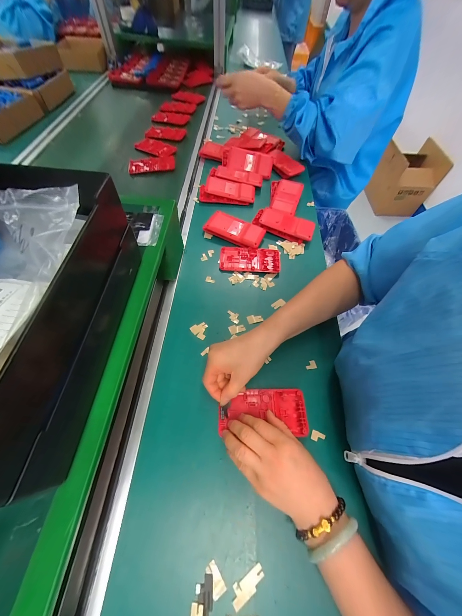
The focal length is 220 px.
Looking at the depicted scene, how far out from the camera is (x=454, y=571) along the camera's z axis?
152 mm

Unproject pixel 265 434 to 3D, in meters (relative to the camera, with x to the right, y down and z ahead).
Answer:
(0.041, 0.151, 0.256)

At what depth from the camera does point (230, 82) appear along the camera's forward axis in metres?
0.599

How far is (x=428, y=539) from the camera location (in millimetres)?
166

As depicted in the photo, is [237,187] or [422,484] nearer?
[422,484]

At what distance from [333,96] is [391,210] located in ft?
4.495

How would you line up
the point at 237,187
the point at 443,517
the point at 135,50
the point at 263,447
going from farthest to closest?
the point at 135,50, the point at 237,187, the point at 263,447, the point at 443,517

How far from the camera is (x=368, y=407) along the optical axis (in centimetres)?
23.1

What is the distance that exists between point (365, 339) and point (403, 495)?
143 mm

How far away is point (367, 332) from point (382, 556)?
0.247 meters

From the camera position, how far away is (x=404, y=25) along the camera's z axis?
0.542 meters

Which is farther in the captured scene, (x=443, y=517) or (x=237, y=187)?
(x=237, y=187)

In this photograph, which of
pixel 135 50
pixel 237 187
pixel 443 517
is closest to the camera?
pixel 443 517

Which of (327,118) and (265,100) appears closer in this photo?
(327,118)

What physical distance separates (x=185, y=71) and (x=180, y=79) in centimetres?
6.0

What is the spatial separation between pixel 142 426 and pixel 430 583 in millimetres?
317

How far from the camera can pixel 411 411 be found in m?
0.192

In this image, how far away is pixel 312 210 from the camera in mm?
573

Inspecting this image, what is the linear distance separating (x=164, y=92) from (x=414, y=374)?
1.232 meters

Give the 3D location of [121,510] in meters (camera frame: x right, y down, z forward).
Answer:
(-0.128, 0.236, 0.247)

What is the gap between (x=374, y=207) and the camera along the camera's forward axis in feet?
5.236

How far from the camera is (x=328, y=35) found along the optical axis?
0.661 meters

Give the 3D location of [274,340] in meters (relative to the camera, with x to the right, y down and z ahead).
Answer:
(0.057, 0.044, 0.290)
